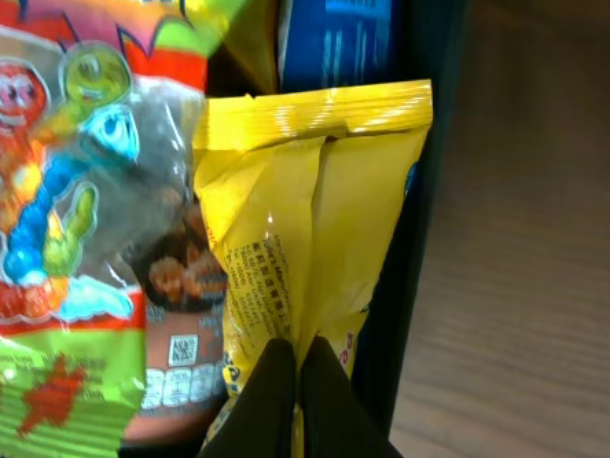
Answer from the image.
Find the left/right offset of the gummy bag located at [30, 63] relative to the tips of the gripper. Use centimetres. Just the number. Positive means left.
+6.2
Where's the blue packet relative to you, gripper frame, all three ways? Use centimetres. Just the number. Use signs: + is left and up and forward.
-1.4, +6.1, +7.5
How much approach distance remains between the fingertips and the gummy bag located at [30, 63]? Use centimetres. Just the number.
3.7
I'd like to know the vertical offset, gripper frame, from my fingers' line to the gummy bag located at [30, 63]. Use centimetres. Just the number. Use signs: + is up.
+5.9
